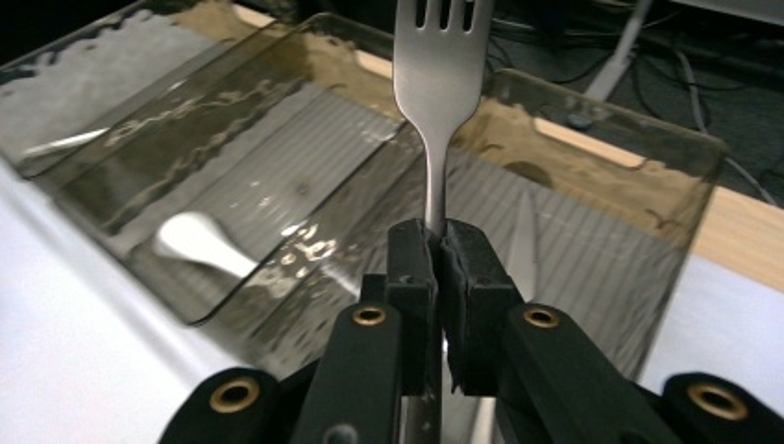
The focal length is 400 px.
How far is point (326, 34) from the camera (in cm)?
37.4
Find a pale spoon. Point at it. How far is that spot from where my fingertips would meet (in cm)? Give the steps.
Where the fingertips would meet: at (423, 245), depth ≈ 11.2 cm
Pale spoon: at (198, 239), depth ≈ 30.0 cm
Ahead = object depth − fingertip depth = 30.0 − 11.2 = 18.8 cm
Right of the fingertips ≈ -15.3 cm
Down from the fingertips ≈ 0.7 cm
Distance = √(ahead² + right² + down²) = √(18.8² + (-15.3)² + 0.7²) = 24.2 cm
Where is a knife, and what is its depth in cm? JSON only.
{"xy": [524, 243], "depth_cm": 29.3}
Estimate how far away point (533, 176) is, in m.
0.331
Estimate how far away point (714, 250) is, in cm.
30.4
